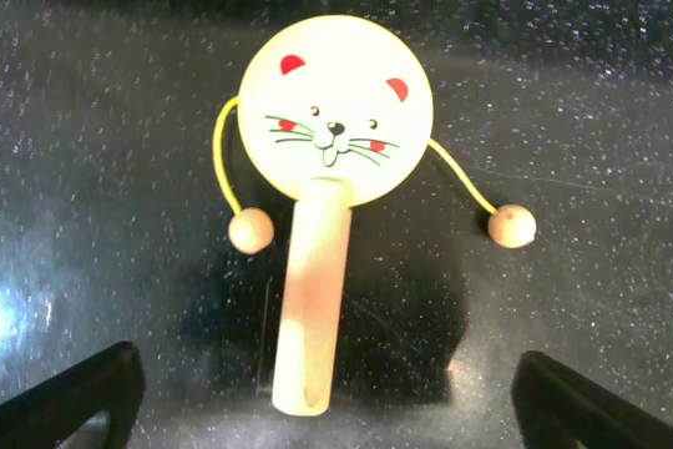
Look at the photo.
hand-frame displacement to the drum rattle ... right by 1 mm / up by 55 mm / forward by 27 mm
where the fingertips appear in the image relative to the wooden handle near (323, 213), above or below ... below
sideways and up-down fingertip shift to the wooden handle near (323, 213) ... left by 2 mm / up by 31 mm
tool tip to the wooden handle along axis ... 13 mm
